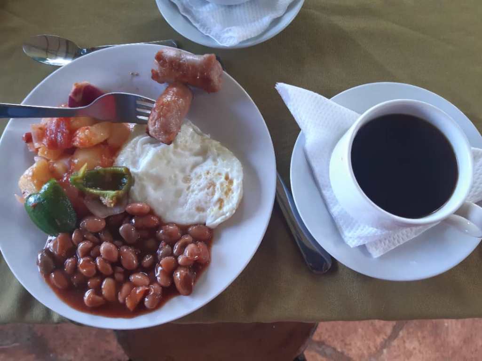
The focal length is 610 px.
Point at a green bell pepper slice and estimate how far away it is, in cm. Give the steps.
Position in the image: (103, 183)
Opposite edges: (70, 179), (131, 185)
Size in pixels = √((131 - 70)² + (185 - 179)²) = 61 px
Physical size ≈ 5.2 cm
Depth = focal length × physical size / size in pixels = 610 × 5.2 / 61 = 52.0 cm
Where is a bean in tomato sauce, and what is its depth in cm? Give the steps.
Position in the image: (125, 262)
Opposite edges: (41, 272), (209, 250)
Size in pixels = √((209 - 41)² + (272 - 250)²) = 169 px
Physical size ≈ 13.9 cm
Depth = focal length × physical size / size in pixels = 610 × 13.9 / 169 = 50.2 cm
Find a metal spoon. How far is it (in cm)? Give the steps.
Position in the image: (63, 50)
Opposite edges: (24, 50), (176, 45)
Size in pixels = √((176 - 24)² + (50 - 45)²) = 152 px
Physical size ≈ 13.8 cm
Depth = focal length × physical size / size in pixels = 610 × 13.8 / 152 = 55.4 cm
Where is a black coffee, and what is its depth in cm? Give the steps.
Position in the image: (404, 165)
Opposite edges: (360, 129), (446, 200)
Size in pixels = √((446 - 360)² + (200 - 129)²) = 112 px
Physical size ≈ 8.2 cm
Depth = focal length × physical size / size in pixels = 610 × 8.2 / 112 = 44.7 cm
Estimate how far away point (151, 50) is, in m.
0.525
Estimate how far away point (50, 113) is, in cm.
50.4
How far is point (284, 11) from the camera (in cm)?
52.9
